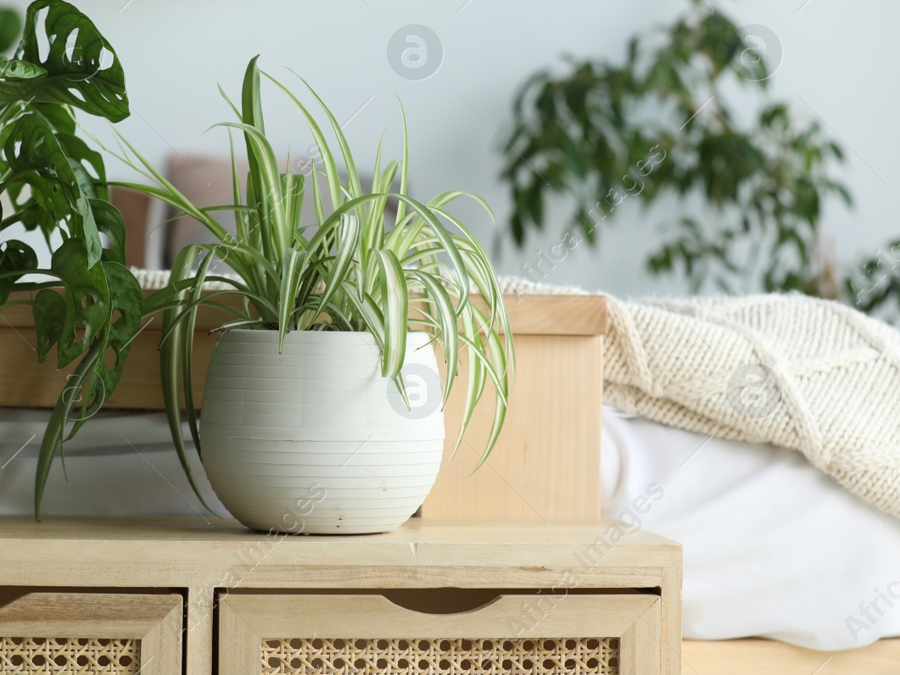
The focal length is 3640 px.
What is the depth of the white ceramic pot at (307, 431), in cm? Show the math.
Edges: (199, 431), (444, 431)
True span ≈ 19.2 cm
Span in the image = 444 - 199 = 245 px
Distance = focal length × true span / span in the image = 3640 × 19.2 / 245 = 285.3 cm
